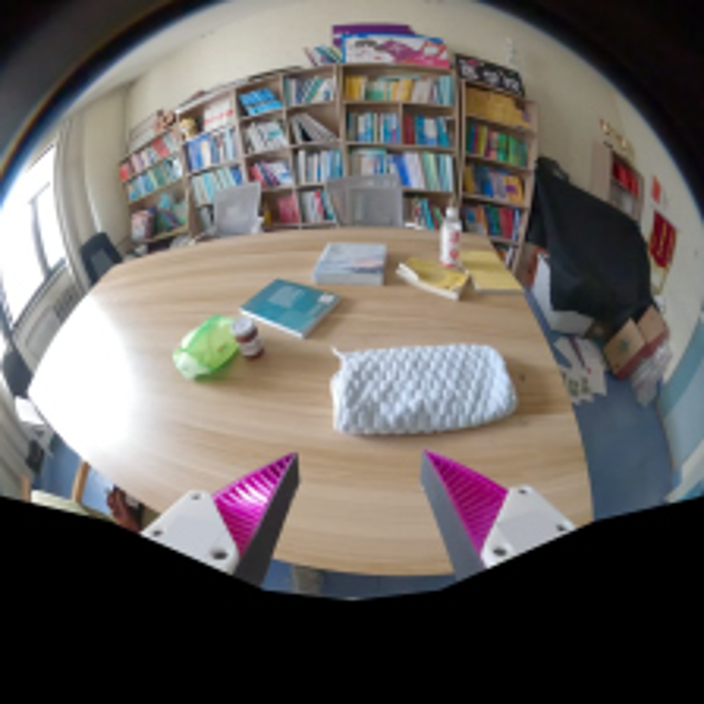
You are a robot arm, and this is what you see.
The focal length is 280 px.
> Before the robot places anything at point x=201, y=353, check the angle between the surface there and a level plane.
about 52°
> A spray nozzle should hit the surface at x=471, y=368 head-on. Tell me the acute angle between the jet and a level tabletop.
about 87°
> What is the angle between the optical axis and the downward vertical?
about 44°
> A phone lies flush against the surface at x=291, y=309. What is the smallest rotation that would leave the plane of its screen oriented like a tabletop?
about 2°
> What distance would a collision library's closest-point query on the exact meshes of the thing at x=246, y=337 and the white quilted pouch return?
about 17.4 cm
